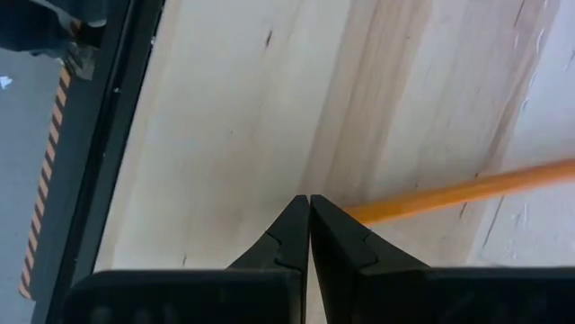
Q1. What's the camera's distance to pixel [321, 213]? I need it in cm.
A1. 8.8 centimeters, roughly.

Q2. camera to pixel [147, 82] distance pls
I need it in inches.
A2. That's 4.4 inches.

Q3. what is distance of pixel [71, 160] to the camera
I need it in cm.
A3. Its depth is about 11.2 centimeters.

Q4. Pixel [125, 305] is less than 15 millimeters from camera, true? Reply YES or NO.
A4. NO.

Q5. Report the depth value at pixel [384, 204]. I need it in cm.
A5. It's roughly 11.0 centimeters from the lens.

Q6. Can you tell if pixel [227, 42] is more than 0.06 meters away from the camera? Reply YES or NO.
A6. YES.

